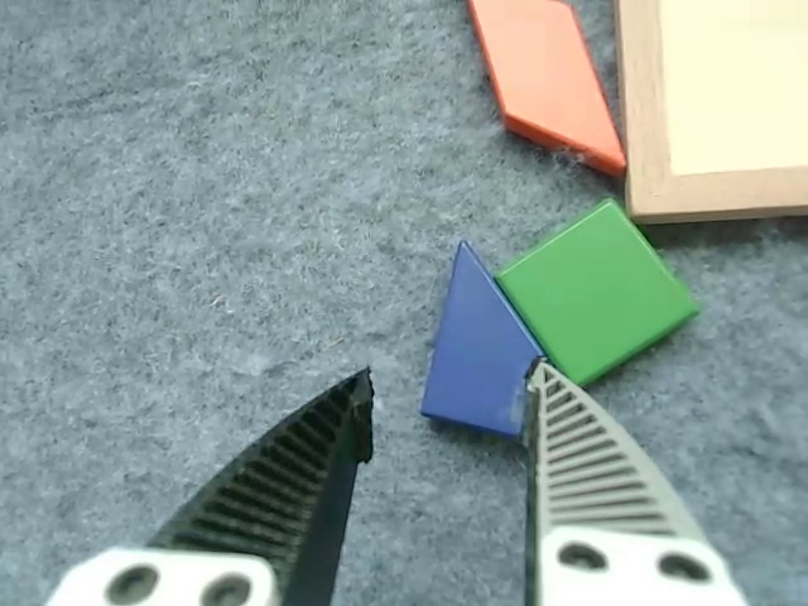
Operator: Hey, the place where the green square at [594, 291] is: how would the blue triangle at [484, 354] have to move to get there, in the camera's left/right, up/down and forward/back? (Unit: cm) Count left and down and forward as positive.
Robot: [-2.6, -1.6, -0.3]
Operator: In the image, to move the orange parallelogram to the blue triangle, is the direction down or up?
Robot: down
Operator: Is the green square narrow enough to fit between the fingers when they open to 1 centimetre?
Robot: no
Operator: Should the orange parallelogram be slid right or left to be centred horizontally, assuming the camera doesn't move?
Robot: left
